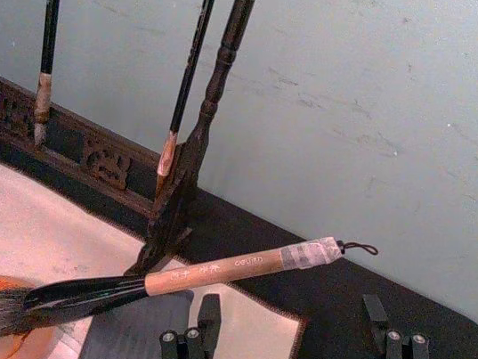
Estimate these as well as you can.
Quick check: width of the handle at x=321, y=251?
~1.2 centimeters
